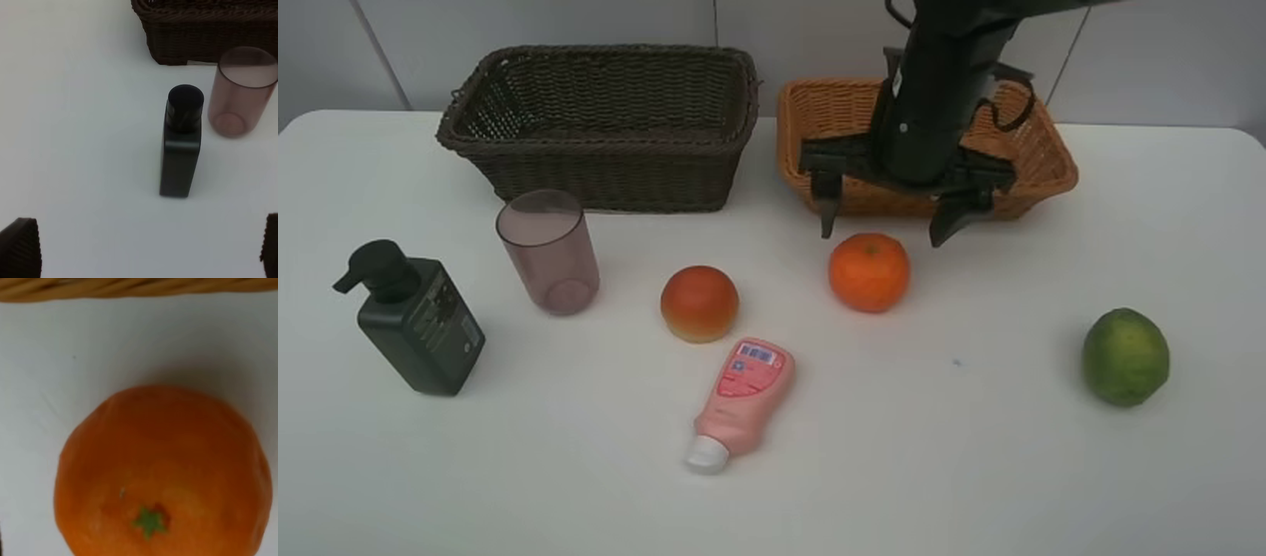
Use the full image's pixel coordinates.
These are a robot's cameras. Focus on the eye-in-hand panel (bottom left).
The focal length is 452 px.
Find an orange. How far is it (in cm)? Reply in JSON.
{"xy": [162, 483], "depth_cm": 13.6}
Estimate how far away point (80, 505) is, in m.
0.14
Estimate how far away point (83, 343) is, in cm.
18.3
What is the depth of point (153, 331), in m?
0.18
